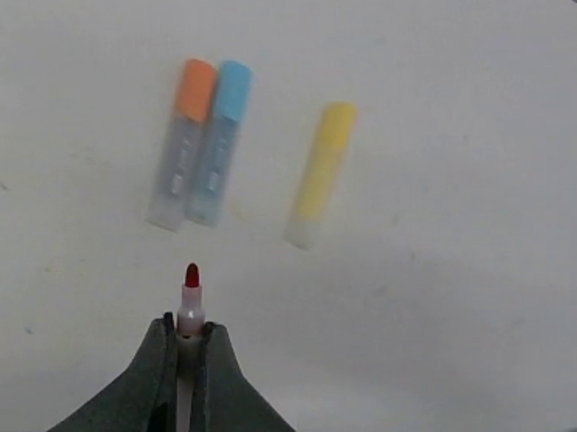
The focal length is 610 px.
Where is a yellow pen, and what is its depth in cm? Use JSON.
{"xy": [335, 128], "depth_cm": 46.9}
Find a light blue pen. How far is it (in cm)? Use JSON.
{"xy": [234, 76], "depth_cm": 42.7}
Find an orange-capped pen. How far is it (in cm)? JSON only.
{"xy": [193, 97], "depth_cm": 41.1}
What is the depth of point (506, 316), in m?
0.576
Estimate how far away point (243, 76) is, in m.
0.431
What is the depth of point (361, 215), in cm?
49.4
